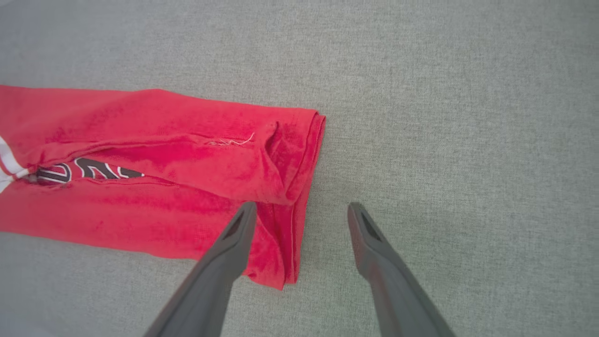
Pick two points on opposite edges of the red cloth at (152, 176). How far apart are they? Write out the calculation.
Actual size ≈ 13.6 cm
Endpoints: (143, 251), (164, 90)
Size in pixels = √((164 - 143)² + (251 - 90)²) = 162 px
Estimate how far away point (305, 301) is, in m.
0.16
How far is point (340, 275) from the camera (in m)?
0.16
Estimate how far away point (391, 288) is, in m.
0.07
